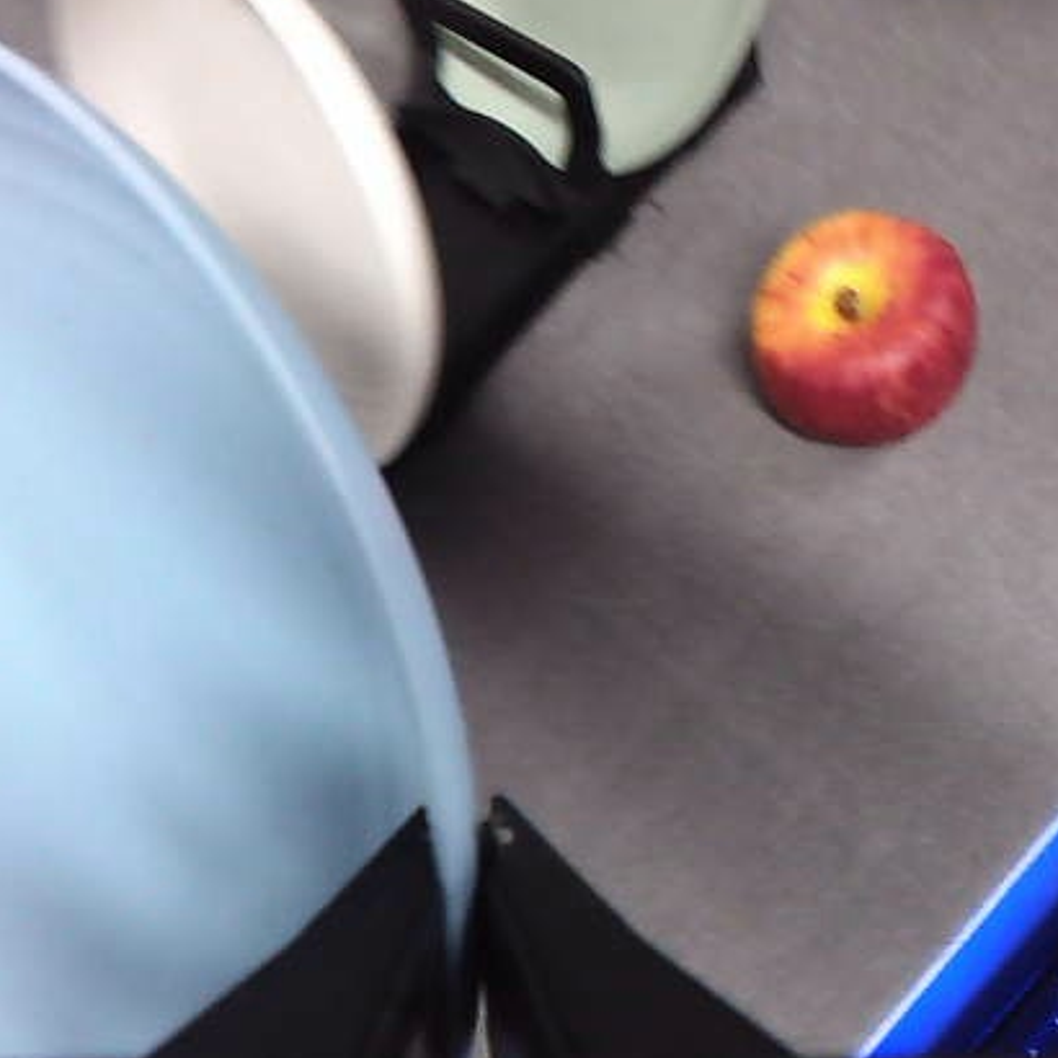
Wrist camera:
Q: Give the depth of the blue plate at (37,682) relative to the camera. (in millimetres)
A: 182 mm.
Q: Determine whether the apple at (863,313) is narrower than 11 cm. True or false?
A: True.
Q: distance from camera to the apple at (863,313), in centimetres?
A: 38.2 cm.
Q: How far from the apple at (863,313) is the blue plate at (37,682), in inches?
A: 11.8 in.
